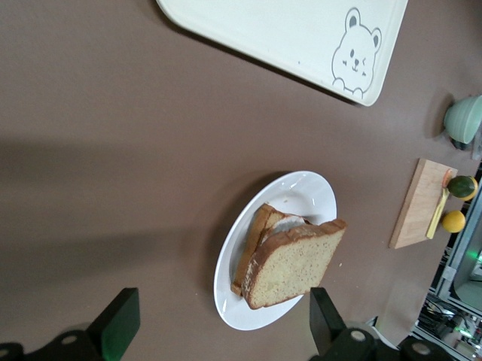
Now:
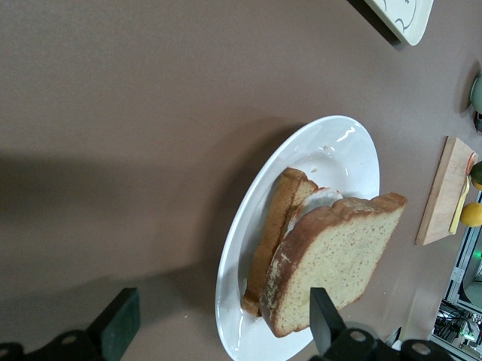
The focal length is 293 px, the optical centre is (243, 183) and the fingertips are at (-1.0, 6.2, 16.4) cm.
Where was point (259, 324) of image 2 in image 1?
[242, 301]
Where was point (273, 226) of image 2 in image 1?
[252, 241]
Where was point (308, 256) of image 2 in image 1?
[269, 262]
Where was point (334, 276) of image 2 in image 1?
[289, 273]
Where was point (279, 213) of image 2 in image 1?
[257, 233]
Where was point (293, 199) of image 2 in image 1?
[265, 224]
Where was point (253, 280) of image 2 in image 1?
[238, 274]
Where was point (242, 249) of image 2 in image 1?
[232, 254]
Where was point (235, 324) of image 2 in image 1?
[227, 300]
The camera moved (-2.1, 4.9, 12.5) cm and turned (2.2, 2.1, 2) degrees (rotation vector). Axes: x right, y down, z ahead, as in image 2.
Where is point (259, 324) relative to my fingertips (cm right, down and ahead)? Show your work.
In image 1: (242, 301)
Lens distortion: small
With the camera's turn undone = (242, 301) rotated by (-2.2, -2.1, -2) degrees = (236, 315)
Disparity in x = 236 - 259 = -23 px
Pixels from centre = 236 - 243 = -7 px
Depth = (focal length × move right - pixels from centre × move ahead) / disparity = (293 × (-2.1) - (-7) × 12.5) / (-23) = (-615.3 - (-87.5)) / (-23) = -527.8 / (-23) = 22.9 cm
Right of the camera = (x - centre x) × depth / focal length = (259 - 243) × 22.9 / 293 = 1.3 cm
Down from the camera = (y - centre y) × depth / focal length = (324 - 183) × 22.9 / 293 = 11.0 cm
Offset = (right, down, depth) - fingertips = (1.3, 11.0, 22.9) - (-1.0, 6.2, 16.4) = (2.3, 4.8, 6.5) cm
If I closed now, would that point be between the fingertips? no
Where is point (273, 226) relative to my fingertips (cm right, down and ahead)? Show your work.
In image 1: (252, 241)
Lens distortion: small
With the camera's turn undone = (252, 241) rotated by (-2.2, -2.1, -2) degrees = (244, 253)
Disparity in x = 244 - 273 = -29 px
Pixels from centre = 244 - 243 = 1 px
Depth = (focal length × move right - pixels from centre × move ahead) / disparity = (293 × (-2.1) - 1 × 12.5) / (-29) = (-615.3 - 12.5) / (-29) = -627.8 / (-29) = 21.6 cm
Right of the camera = (x - centre x) × depth / focal length = (273 - 243) × 21.6 / 293 = 2.2 cm
Down from the camera = (y - centre y) × depth / focal length = (226 - 183) × 21.6 / 293 = 3.2 cm
Offset = (right, down, depth) - fingertips = (2.2, 3.2, 21.6) - (-1.0, 6.2, 16.4) = (3.2, -3.0, 5.2) cm
If I closed now, would that point be between the fingertips? no
